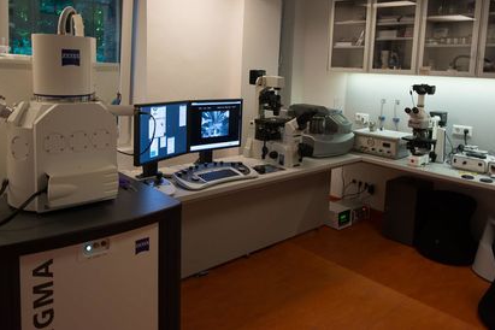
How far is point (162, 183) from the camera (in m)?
2.38
